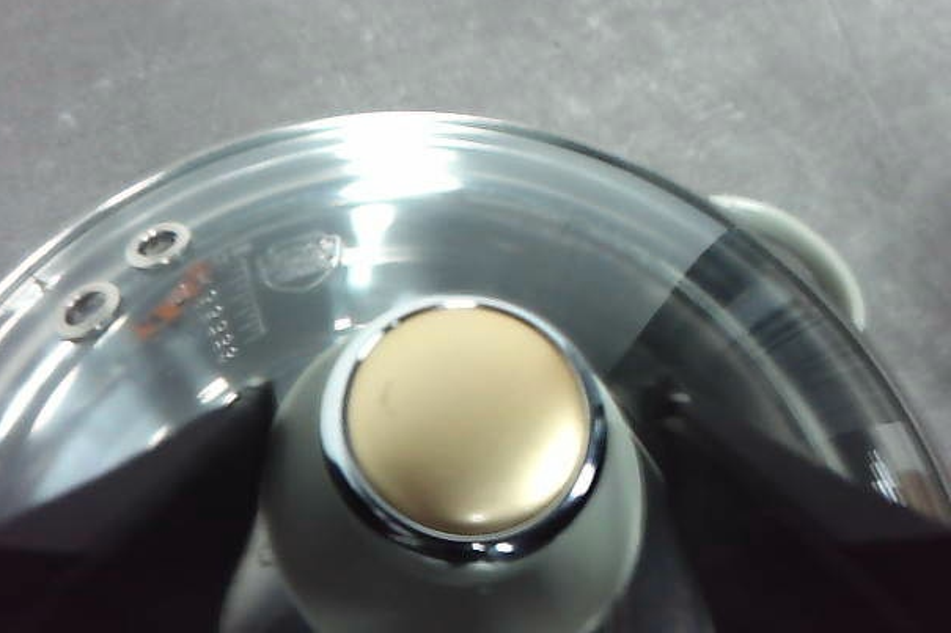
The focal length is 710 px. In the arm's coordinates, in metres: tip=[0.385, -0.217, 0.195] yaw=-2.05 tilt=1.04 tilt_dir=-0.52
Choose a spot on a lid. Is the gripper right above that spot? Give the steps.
Lid: pixel (417, 217)
Where the gripper would land: (459, 401)
Offset right in the image ≈ -0.010 m
Offset up in the image ≈ 0.083 m
Image right, in the arm's axes = (cos(yaw), sin(yaw)) = (cos(-2.05), sin(-2.05)) = (-0.461, -0.887)
Image up, in the arm's axes = (-sin(yaw), cos(yaw)) = (0.887, -0.461)
Move = offset right * image right + offset up * image up = -0.010 * (-0.461, -0.887) + 0.083 * (0.887, -0.461) = (0.078, -0.029) m
Target = tip + move = (0.385, -0.217) + (0.078, -0.029) = (0.463, -0.246) m
Distance to move = sqrt(0.078^2 + (-0.029)^2) = 0.083 m
Lined up (within 0.02 m)? 0.083 >= 0.02, so no
